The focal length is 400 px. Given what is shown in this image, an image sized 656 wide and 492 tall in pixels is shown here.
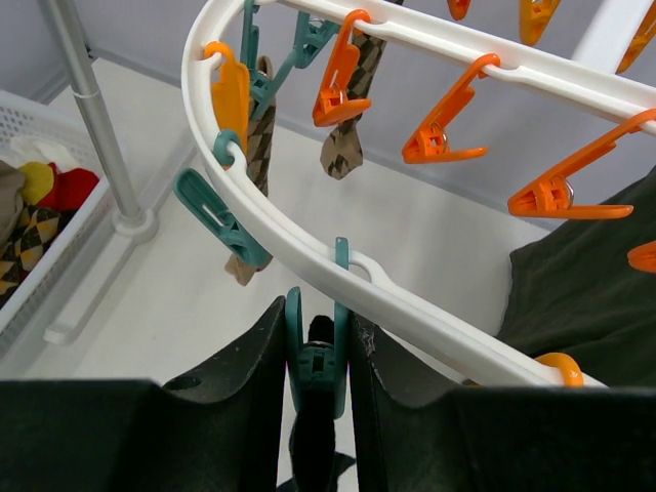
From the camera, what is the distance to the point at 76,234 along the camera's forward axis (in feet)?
1.526

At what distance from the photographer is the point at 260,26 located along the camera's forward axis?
2.038 ft

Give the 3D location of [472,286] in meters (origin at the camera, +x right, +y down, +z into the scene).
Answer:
(0.232, 0.060, 0.646)

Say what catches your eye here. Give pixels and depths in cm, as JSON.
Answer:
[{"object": "teal peg", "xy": [317, 361], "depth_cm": 12.4}, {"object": "black sock", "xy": [313, 451], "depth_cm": 12.1}]

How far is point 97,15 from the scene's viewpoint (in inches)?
27.46

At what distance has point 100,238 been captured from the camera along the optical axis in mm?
547

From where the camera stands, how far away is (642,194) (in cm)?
41.9

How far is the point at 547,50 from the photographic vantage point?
52.5 cm

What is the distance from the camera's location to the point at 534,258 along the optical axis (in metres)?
0.595

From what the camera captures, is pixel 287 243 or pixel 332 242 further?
pixel 332 242

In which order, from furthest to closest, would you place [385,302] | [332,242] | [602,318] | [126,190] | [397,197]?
[397,197] > [332,242] > [126,190] > [602,318] > [385,302]

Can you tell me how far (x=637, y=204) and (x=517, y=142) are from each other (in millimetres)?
261

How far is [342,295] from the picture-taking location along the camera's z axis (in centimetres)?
11.6

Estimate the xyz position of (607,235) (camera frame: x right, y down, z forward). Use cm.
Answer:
(31.9, -1.6, 45.3)

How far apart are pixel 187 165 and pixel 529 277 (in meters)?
0.561

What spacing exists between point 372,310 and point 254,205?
4.7cm

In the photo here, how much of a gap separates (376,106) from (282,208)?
9.26 inches

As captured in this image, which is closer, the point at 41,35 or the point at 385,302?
the point at 385,302
